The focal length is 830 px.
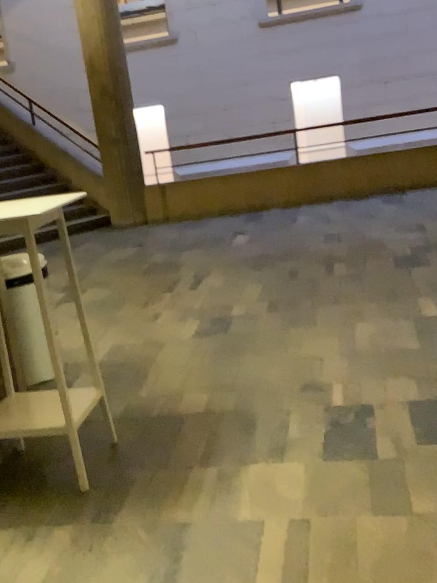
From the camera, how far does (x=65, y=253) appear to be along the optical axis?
3.72 m

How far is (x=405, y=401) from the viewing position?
12.8 ft

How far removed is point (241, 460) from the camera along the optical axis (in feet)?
11.5

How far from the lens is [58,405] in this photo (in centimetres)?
359

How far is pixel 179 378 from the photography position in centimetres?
462

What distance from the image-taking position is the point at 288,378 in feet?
14.5

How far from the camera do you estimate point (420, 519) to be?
2.87 metres

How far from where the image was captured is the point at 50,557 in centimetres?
292

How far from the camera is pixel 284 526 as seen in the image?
2.93 meters
